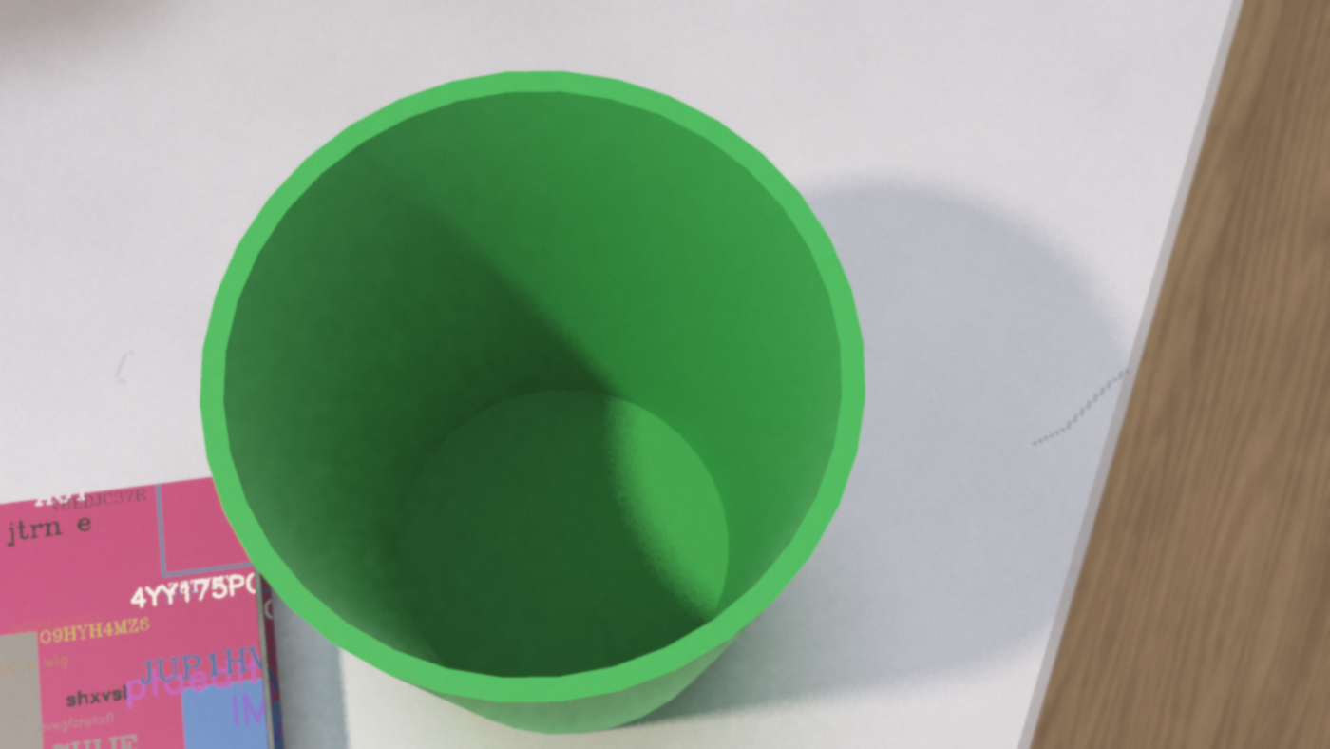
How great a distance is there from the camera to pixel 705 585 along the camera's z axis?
39.1cm

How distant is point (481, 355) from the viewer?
0.385m

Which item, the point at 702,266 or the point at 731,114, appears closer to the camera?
the point at 702,266

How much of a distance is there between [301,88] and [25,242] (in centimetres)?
5.3

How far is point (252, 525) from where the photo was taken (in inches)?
12.00

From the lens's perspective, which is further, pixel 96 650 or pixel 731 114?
pixel 731 114

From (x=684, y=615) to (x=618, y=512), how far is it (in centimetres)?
2.0

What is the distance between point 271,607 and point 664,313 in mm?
82

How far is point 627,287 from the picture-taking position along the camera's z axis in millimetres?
367

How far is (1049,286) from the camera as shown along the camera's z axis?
1.350 feet

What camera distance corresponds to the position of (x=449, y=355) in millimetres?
380

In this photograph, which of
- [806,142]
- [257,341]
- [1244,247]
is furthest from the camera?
[1244,247]

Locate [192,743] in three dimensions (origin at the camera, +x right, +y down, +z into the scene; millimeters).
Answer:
(-71, 55, 369)

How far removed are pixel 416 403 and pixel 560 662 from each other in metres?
0.047

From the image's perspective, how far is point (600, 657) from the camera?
1.272ft

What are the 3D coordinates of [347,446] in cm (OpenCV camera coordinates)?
(-4.7, 1.1, 36.4)

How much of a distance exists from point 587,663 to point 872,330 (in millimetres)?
74

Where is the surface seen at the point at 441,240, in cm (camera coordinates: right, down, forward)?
(-3.2, -1.9, 35.1)

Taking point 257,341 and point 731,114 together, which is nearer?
point 257,341

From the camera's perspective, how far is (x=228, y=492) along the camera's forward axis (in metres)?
0.306

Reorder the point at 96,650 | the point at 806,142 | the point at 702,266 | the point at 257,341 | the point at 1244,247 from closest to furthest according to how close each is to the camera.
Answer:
the point at 257,341, the point at 702,266, the point at 96,650, the point at 806,142, the point at 1244,247

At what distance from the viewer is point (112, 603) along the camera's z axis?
0.376 meters

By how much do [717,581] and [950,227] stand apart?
0.242 feet
